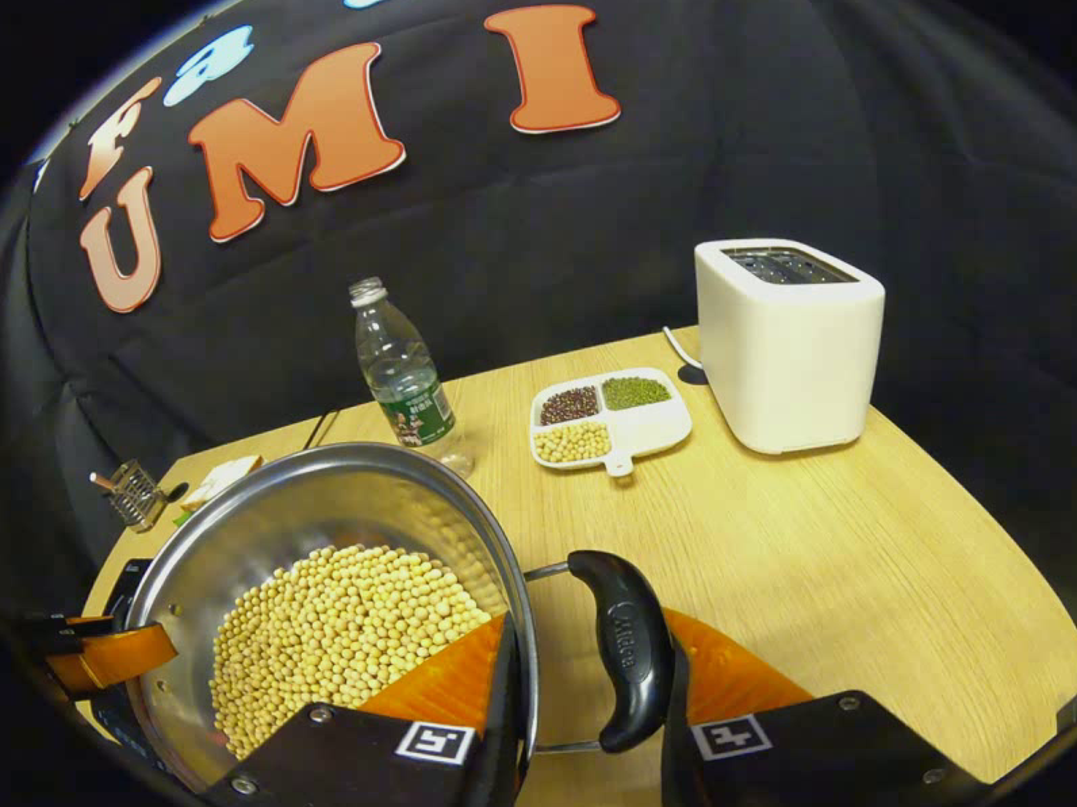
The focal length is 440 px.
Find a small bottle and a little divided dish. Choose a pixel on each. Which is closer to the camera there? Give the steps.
Small bottle: pixel (395, 361), depth ≈ 34.1 cm
Little divided dish: pixel (619, 418), depth ≈ 42.8 cm
Comparison: 34.1 < 42.8
Answer: small bottle
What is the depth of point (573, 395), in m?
0.49
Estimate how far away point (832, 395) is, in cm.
31.2
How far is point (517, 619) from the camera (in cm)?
11.7
